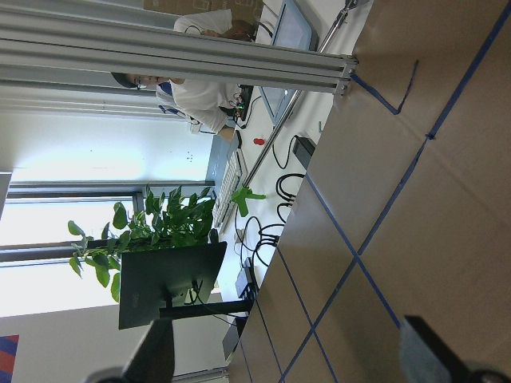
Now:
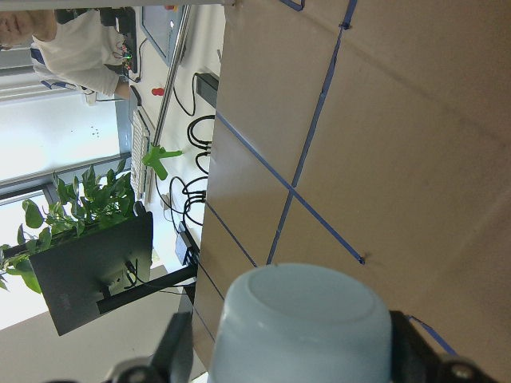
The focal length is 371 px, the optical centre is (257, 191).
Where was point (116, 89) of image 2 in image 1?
[221, 129]
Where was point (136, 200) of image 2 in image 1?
[213, 228]
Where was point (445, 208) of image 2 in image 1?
[488, 309]
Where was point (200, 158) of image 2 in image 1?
[281, 207]
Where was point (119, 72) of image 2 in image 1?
[229, 115]
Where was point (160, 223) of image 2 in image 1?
[228, 253]
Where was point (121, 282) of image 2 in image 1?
[183, 297]
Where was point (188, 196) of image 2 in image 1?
[261, 237]
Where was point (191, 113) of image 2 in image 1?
[282, 167]
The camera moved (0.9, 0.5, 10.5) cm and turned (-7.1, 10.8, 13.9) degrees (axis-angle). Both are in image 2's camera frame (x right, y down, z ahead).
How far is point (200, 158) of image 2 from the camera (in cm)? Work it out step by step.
In image 1: (281, 207)
Lens distortion: small
With the camera's turn undone = (281, 207) rotated by (7.1, -10.8, -13.9) degrees = (209, 163)
Shift in x = 209 − 200 = 9 px, too small to triangulate
Depth by eye ≈ 93.3 cm
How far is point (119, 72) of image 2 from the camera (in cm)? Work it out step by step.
In image 1: (229, 115)
Lens distortion: small
With the camera's turn undone = (229, 115) rotated by (7.1, -10.8, -13.9) degrees = (130, 81)
Shift in x = 130 − 119 = 11 px
Pixels from centre = 130 − 257 = -127 px
Depth = (focal length × move right − pixels from centre × move ahead) / shift = (371 × 0.9 − (-127) × 10.5) / 11 = (333.9 − (-1333.5)) / 11 = 1667.4 / 11 = 151.6 cm
